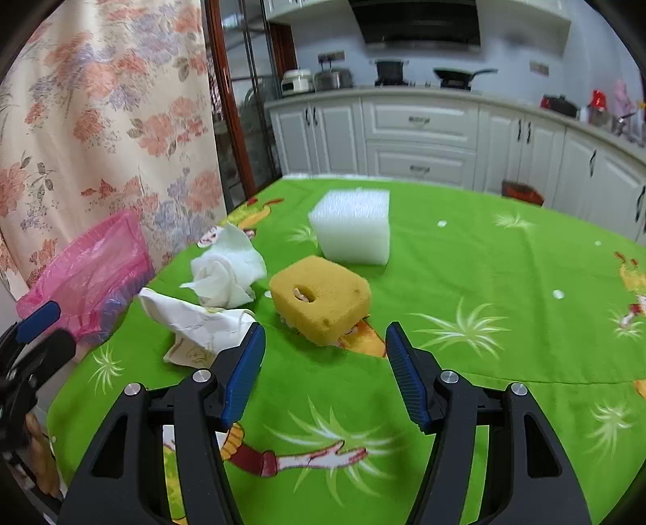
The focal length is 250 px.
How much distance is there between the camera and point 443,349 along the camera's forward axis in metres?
0.148

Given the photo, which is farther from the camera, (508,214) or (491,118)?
(491,118)

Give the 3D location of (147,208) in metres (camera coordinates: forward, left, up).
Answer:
(0.451, 0.401, 0.134)

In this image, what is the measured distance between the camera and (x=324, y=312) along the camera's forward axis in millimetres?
153

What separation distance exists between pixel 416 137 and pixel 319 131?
680mm

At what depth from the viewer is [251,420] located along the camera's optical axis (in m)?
0.131

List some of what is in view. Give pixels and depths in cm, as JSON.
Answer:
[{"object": "yellow sponge", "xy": [321, 301], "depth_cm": 16.1}, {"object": "tissue", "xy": [226, 273], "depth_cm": 17.3}, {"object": "white foam block", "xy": [353, 230], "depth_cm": 21.0}]

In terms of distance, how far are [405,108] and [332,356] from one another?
5.098ft

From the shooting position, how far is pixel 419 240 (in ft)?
0.811

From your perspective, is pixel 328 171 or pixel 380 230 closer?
pixel 380 230

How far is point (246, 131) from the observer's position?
5.911 ft

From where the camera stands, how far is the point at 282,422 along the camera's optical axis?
12.9 centimetres

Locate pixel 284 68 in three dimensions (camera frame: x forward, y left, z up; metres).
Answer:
(1.717, 0.370, 1.810)

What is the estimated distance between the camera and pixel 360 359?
156 millimetres

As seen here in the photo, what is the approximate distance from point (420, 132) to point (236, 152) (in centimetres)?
134.3

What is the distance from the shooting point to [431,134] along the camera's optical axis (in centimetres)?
125.5

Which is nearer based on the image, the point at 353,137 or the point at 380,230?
the point at 380,230

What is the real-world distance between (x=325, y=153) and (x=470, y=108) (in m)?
1.065
